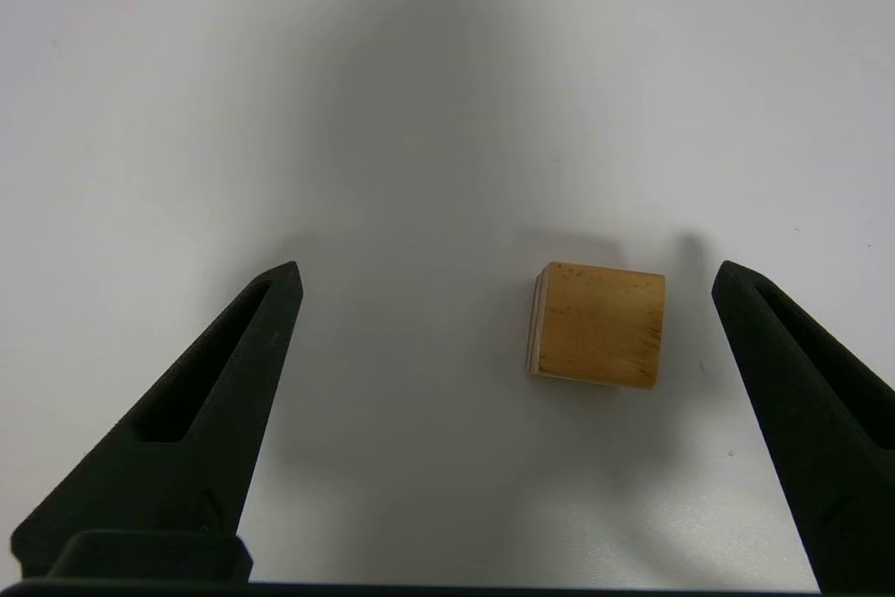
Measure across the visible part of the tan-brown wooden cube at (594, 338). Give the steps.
Physical span ≈ 2.7 cm
Endpoints: (589, 383), (604, 267)
Span in pixels = sqrt((604 - 589)^2 + (383 - 267)^2) = 117 px
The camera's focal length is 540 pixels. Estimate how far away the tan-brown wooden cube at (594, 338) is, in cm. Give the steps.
Distance from the camera = focal length * physical span / span in pixels = 540 * 2.7 / 117 = 12.5 cm
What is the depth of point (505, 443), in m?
0.14
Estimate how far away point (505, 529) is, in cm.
14.0
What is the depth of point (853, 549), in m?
0.08
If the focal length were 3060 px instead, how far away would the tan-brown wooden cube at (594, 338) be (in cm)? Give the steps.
Distance from the camera = focal length * physical span / span in pixels = 3060 * 2.7 / 117 = 70.6 cm
